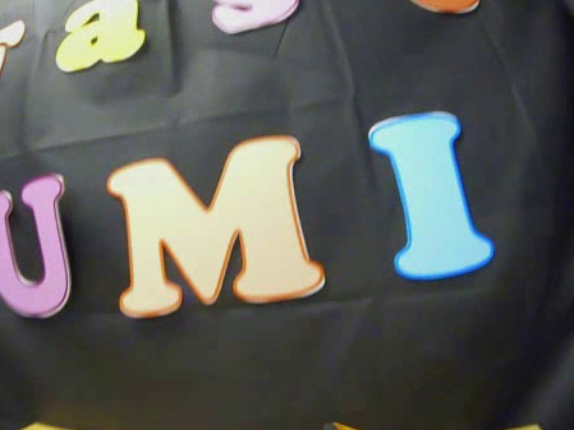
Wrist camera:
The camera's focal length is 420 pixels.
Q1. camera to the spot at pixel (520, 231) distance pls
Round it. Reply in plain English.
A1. The camera is separated from the spot at pixel (520, 231) by 70 cm.

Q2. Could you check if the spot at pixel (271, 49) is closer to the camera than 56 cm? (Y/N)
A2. N

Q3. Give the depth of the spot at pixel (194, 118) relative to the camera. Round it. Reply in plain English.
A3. From where the picture was taken, the spot at pixel (194, 118) is about 79 cm away.

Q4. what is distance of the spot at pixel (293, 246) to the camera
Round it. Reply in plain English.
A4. Measured from the camera, the spot at pixel (293, 246) is 74 cm away.

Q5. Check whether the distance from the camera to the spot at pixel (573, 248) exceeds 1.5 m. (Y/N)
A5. N

